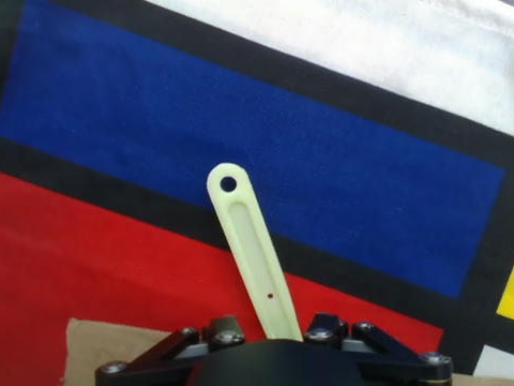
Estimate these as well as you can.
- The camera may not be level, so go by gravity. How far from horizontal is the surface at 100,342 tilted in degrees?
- 3°
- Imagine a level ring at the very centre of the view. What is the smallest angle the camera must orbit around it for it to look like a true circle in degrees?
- 5°
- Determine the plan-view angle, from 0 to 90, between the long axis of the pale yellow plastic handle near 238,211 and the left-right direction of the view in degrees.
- 69°
